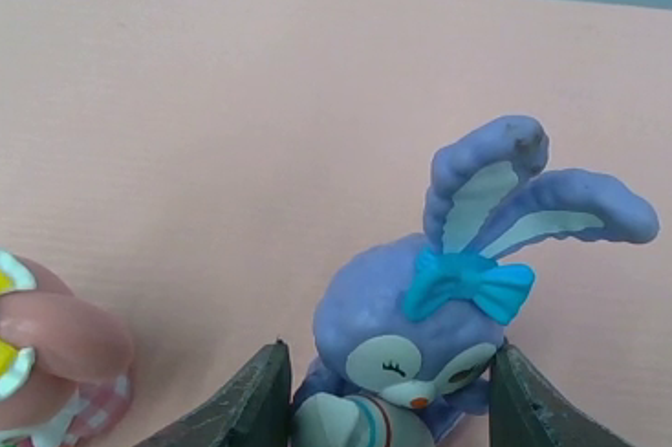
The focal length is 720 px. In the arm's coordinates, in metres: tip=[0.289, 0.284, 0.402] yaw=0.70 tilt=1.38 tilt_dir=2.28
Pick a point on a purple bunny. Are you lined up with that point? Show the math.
Purple bunny: at (431, 319)
Going straight down, the gripper lands at: (393, 358)
Offset right in the image ≈ 0.007 m
Offset up in the image ≈ -0.004 m
Image right, in the arm's axes = (cos(yaw), sin(yaw)) = (cos(0.70), sin(0.70)) = (0.765, 0.644)
Image up, in the arm's axes = (-sin(yaw), cos(yaw)) = (-0.644, 0.765)
Move = offset right × image right + offset up × image up = 0.007 × (0.765, 0.644) + (-0.004) × (-0.644, 0.765) = (0.008, 0.001) m
New position = tip + move = (0.289, 0.284) + (0.008, 0.001) = (0.297, 0.285) m
Length of the move = √(0.008² + 0.001²) = 0.008 m
Lined up (within 0.02 m)? 0.008 < 0.02, so yes
